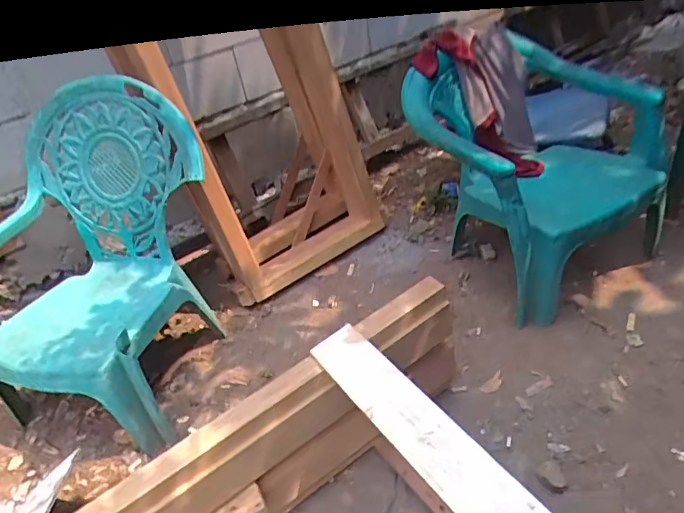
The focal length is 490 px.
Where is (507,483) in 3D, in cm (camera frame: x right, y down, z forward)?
(21.4, 29.2, 63.3)

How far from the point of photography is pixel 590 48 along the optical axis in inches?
64.35

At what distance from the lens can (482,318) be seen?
48.24 inches

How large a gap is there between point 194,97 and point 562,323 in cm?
126.9

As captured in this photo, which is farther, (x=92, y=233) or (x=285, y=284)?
(x=285, y=284)

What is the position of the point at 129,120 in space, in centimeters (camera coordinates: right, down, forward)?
(-46.9, -30.0, 108.9)

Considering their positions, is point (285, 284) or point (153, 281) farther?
point (285, 284)

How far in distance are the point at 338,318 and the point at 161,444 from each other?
20.43 inches

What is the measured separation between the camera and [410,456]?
680 mm

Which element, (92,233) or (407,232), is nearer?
(92,233)

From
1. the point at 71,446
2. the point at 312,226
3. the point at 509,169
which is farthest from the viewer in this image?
the point at 312,226

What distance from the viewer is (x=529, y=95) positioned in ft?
4.787

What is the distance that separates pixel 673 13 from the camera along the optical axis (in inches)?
79.39

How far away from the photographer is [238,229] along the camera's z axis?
1.269 metres

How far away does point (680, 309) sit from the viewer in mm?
1104

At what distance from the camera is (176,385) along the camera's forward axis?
3.941 ft

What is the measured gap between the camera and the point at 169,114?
1.061 metres

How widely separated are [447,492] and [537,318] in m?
0.653

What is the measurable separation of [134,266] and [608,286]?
1158 millimetres

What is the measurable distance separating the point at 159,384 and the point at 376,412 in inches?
27.59

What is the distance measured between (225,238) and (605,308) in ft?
3.114

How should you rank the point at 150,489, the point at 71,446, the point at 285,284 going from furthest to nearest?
1. the point at 285,284
2. the point at 71,446
3. the point at 150,489

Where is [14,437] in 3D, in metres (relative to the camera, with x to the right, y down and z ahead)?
(-0.761, 0.421, 1.151)
